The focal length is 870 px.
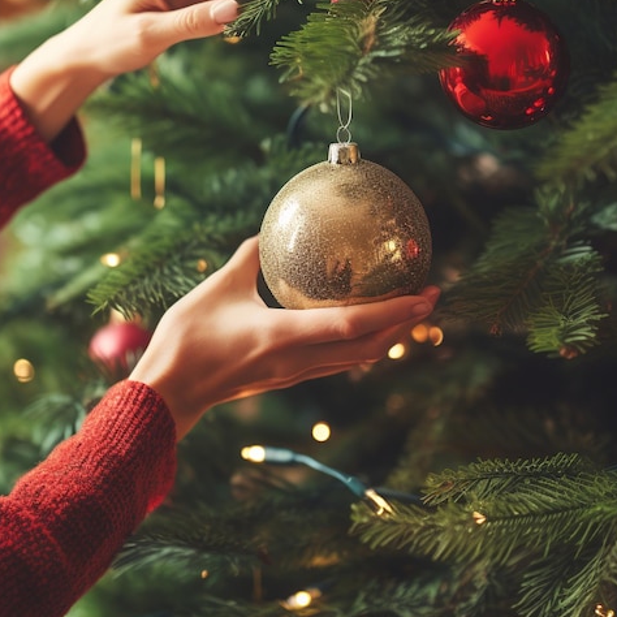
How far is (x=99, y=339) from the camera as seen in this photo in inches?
33.0

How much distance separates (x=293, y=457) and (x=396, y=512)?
0.48 feet

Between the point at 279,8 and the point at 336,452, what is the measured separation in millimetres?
419

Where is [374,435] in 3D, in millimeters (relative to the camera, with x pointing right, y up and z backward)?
(63, -122, -831)

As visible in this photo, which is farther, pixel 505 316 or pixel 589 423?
pixel 589 423

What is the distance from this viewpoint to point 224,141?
0.79 meters

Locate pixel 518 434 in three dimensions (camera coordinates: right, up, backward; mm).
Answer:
(154, -92, -631)

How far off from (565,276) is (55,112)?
17.2 inches

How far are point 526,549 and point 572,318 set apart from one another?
0.15 meters

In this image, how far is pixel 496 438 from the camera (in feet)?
2.08

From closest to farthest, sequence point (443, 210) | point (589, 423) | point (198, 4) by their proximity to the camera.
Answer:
point (198, 4) → point (589, 423) → point (443, 210)

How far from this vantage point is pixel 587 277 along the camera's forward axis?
1.77ft

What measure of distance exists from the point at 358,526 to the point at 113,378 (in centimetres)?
27

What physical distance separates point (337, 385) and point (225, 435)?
160 mm

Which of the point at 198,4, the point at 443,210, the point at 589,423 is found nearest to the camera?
the point at 198,4

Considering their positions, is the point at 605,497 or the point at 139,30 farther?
the point at 139,30

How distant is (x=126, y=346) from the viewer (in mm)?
811

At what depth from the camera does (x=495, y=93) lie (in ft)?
1.69

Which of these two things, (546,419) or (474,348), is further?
(474,348)

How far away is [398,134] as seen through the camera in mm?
854

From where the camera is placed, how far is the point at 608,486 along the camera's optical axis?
47 cm

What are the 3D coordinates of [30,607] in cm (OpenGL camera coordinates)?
(-16, -17, -50)

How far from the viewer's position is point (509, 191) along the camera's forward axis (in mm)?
813
